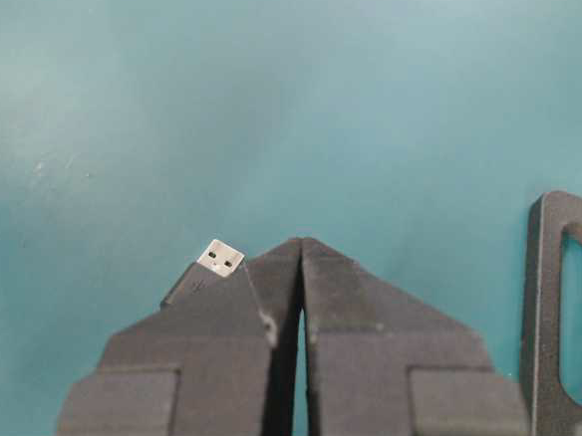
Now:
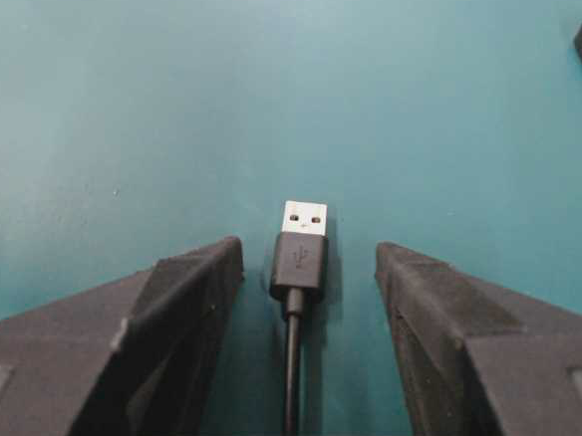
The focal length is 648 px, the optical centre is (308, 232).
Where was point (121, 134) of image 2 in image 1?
[101, 164]
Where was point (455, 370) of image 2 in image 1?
on the gripper
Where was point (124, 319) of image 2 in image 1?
on the gripper
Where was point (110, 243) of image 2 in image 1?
[46, 244]
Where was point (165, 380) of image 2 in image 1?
on the gripper
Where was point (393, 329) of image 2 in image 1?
on the gripper
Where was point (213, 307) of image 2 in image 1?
on the gripper
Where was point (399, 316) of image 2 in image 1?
on the gripper
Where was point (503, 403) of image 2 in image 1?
on the gripper
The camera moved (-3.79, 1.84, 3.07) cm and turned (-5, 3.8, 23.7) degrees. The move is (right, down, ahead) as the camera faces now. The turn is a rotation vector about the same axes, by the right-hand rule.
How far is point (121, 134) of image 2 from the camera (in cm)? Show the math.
Match in image 1: (101, 164)
Lens distortion: small
Without the rotation = (101, 164) rotated by (5, -3.8, -23.7) degrees = (30, 207)
Disparity in x = 30 - 121 = -91 px
Pixels from centre = 30 - 308 = -278 px
Depth = (focal length · move right - pixels from centre · move ahead) / disparity = (648 · (-3.79) - (-278) · 3.07) / (-91) = (-2455.92 - (-853.46)) / (-91) = -1602.46 / (-91) = 17.6 cm
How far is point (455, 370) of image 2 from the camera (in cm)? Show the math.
Match in image 1: it moves with the camera, so can't triangulate
Estimated depth ≈ 9.6 cm
